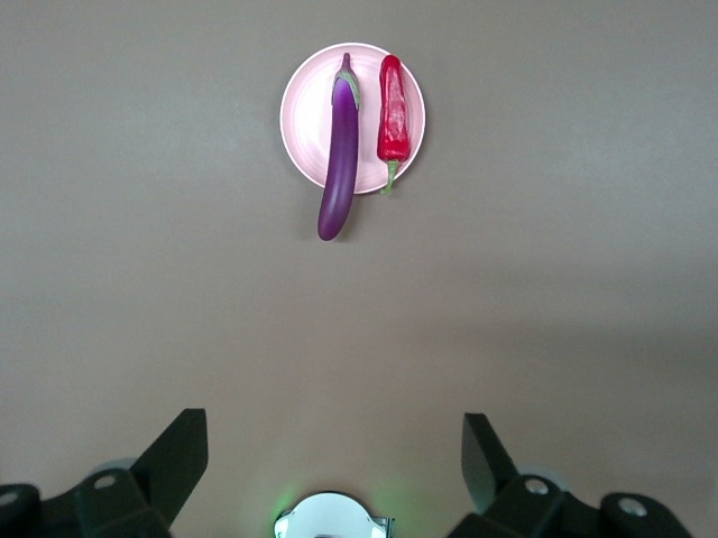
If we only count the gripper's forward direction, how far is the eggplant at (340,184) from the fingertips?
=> 411 millimetres.
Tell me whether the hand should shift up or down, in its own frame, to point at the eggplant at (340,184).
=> Up.
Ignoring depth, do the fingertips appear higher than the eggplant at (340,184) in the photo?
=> No.
